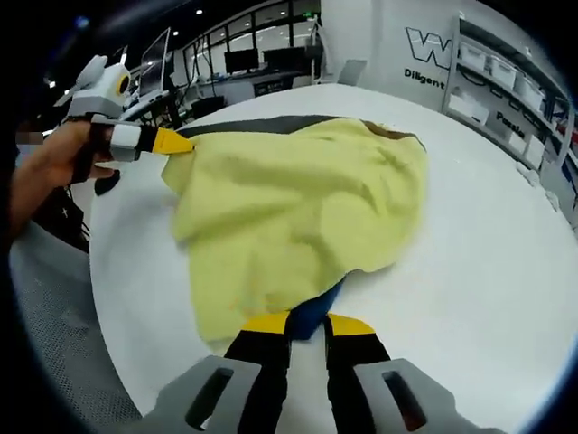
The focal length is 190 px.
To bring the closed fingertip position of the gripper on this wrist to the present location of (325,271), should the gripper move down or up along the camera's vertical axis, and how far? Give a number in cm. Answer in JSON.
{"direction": "up", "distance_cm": 2.5}

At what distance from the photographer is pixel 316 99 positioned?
0.514 metres

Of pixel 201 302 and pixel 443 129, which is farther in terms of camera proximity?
pixel 443 129

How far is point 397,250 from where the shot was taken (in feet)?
0.498

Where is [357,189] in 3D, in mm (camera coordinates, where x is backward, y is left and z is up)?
(-167, -52, 34)

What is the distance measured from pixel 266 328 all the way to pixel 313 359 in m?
0.046

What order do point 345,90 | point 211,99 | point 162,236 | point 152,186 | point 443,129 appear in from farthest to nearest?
point 211,99 → point 345,90 → point 443,129 → point 152,186 → point 162,236

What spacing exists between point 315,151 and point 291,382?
195 millimetres

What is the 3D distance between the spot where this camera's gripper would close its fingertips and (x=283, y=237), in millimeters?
59

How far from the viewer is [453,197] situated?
204 millimetres

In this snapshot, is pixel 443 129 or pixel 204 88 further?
pixel 204 88

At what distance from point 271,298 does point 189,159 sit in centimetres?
16.3

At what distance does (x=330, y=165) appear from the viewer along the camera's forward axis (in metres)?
0.169

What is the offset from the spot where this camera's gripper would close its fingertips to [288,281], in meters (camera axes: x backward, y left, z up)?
(-0.001, 0.019, 0.017)

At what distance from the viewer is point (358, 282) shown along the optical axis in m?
0.138

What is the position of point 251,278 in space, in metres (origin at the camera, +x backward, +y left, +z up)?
(-0.137, 0.036, -0.039)

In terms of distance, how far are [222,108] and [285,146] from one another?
2485 mm

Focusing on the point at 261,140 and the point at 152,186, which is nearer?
the point at 261,140

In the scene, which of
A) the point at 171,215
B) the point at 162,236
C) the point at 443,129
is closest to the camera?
the point at 162,236

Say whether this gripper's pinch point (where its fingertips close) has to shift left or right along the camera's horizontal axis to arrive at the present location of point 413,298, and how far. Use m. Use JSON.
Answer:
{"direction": "right", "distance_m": 0.078}

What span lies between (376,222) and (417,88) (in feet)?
8.476

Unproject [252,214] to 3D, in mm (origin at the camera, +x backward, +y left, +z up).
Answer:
(-162, 41, 10)

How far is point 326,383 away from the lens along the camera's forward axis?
90 mm

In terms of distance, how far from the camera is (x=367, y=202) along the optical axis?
0.545 feet

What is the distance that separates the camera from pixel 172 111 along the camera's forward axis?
21.54 inches

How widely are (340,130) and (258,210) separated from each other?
23.2 cm

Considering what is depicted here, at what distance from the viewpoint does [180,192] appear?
0.597 ft
